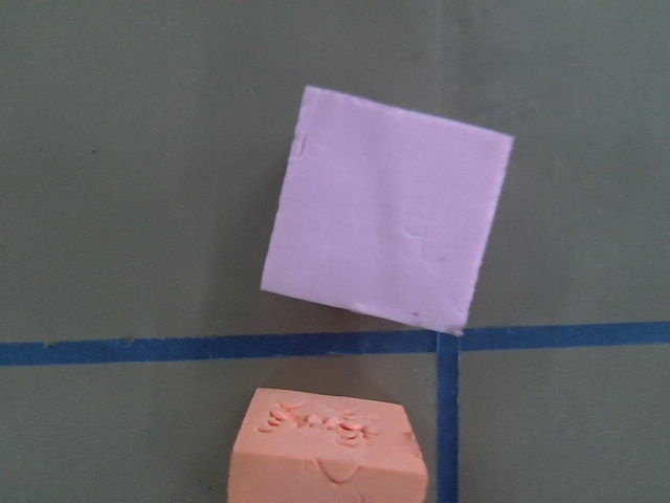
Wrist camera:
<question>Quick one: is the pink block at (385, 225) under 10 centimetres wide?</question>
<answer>yep</answer>
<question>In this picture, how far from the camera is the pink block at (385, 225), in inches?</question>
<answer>About 5.6 inches.</answer>
